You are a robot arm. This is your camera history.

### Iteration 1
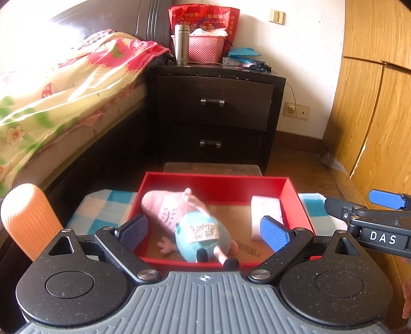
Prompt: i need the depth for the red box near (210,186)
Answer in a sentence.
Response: The distance between the lens and the red box near (210,186) is 36.5 cm.

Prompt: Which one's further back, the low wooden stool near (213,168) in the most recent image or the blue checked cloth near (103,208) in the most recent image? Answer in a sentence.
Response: Comparing the blue checked cloth near (103,208) in the most recent image and the low wooden stool near (213,168) in the most recent image, the more distant object is the low wooden stool.

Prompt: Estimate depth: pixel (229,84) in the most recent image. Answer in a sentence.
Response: Seen from the camera, pixel (229,84) in the most recent image lies at a depth of 65.1 cm.


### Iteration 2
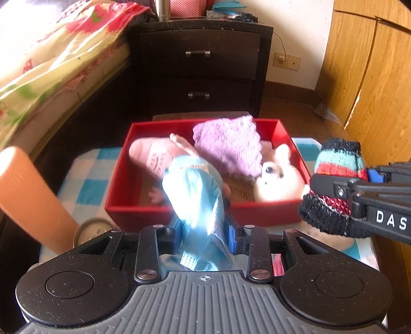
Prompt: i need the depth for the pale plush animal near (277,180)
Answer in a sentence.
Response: In camera coordinates, the pale plush animal near (277,180) has a depth of 25.6 cm.


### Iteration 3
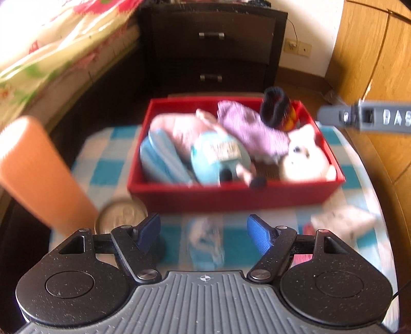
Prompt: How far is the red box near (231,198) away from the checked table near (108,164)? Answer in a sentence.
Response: Measured point to point, the red box near (231,198) and the checked table near (108,164) are 22.1 cm apart.

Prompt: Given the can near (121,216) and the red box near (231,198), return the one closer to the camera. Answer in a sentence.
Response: Out of the can near (121,216) and the red box near (231,198), closest to the camera is the can.

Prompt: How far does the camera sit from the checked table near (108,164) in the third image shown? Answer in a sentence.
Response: Relative to the camera, the checked table near (108,164) in the third image shown sits at a depth of 30.7 cm.

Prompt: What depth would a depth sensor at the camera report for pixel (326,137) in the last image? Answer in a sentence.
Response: Measured from the camera, pixel (326,137) in the last image is 35.4 cm away.

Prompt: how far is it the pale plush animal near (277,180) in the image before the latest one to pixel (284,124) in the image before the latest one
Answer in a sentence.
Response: The 3D distance between the pale plush animal near (277,180) in the image before the latest one and pixel (284,124) in the image before the latest one comes to 77.1 cm.

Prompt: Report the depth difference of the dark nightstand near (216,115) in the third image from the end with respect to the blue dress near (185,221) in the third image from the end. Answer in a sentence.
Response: Taking the blue dress near (185,221) in the third image from the end as the reference, the dark nightstand near (216,115) in the third image from the end is farther away by 47.1 cm.

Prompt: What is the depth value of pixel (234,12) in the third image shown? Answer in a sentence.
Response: Looking through the camera, pixel (234,12) in the third image shown is about 47.9 cm away.

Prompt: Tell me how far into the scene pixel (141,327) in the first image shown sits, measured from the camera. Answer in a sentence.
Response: The range from the camera to pixel (141,327) in the first image shown is 3.7 cm.

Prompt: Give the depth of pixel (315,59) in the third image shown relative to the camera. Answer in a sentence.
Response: In camera coordinates, pixel (315,59) in the third image shown has a depth of 86.9 cm.

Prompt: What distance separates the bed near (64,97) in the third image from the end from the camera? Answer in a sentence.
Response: From the look of it, the bed near (64,97) in the third image from the end is 39.2 cm from the camera.

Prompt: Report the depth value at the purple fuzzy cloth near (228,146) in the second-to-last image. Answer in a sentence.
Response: The purple fuzzy cloth near (228,146) in the second-to-last image lies at roughly 29.5 cm from the camera.

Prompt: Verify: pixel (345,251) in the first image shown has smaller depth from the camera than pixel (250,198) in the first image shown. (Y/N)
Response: Y.

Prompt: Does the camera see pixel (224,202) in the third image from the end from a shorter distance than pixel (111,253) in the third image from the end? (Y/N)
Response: N.

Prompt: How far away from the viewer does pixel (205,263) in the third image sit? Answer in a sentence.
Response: Pixel (205,263) in the third image has a depth from the camera of 19.3 cm.

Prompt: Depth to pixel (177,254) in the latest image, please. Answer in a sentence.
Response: From the lens, pixel (177,254) in the latest image is about 22.6 cm away.

